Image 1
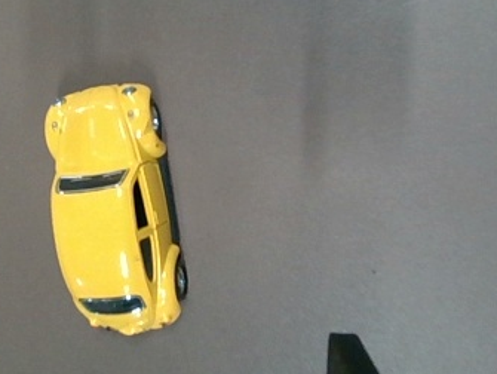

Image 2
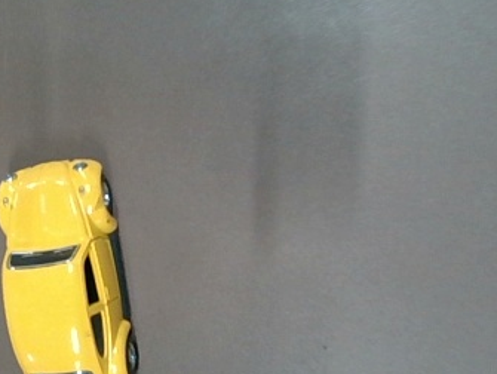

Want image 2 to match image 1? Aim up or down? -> down
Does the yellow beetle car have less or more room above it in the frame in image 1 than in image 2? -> less
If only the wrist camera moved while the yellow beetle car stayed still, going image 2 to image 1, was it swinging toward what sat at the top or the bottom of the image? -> the bottom
